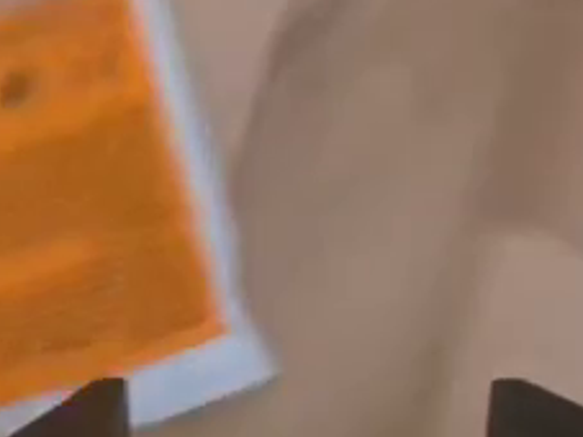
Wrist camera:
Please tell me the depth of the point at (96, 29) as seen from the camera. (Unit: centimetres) 15.5
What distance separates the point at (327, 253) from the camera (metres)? 0.161
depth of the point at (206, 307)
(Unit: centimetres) 15.3
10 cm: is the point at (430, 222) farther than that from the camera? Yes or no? Yes.
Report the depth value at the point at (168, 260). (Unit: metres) 0.152
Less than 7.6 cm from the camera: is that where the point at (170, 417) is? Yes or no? No.
